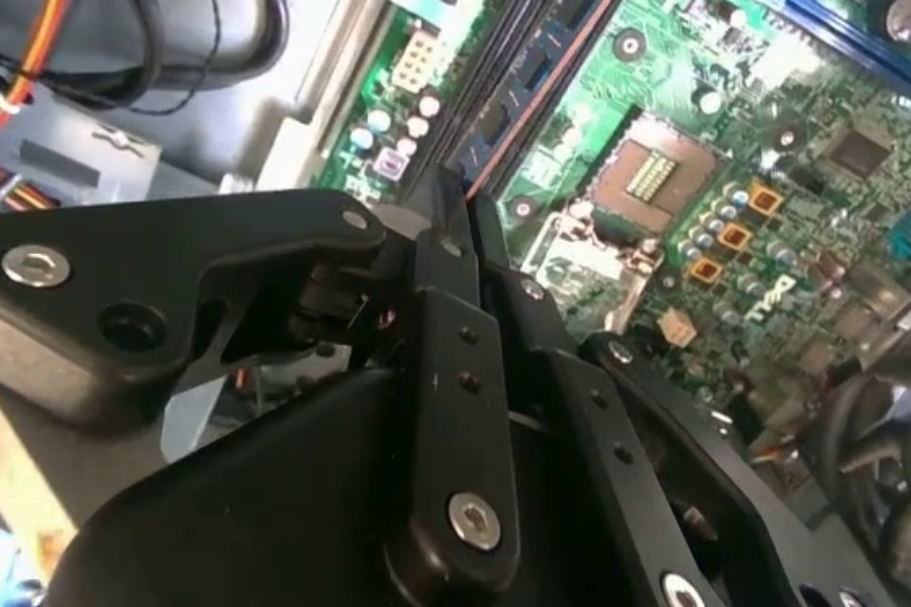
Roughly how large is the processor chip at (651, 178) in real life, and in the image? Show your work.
True span ~ 3.9 cm
Endpoints: (627, 218), (679, 134)
Span in pixels = sqrt((679 - 627)**2 + (218 - 134)**2) = 99 px
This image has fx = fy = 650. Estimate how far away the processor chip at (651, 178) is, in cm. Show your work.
Depth = focal length * true span / span in pixels = 650 * 3.9 / 99 = 25.6 cm
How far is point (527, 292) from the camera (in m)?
0.125
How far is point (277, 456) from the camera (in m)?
0.068
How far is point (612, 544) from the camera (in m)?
0.068
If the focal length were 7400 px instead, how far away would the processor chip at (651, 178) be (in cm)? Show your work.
Depth = focal length * true span / span in pixels = 7400 * 3.9 / 99 = 291.5 cm
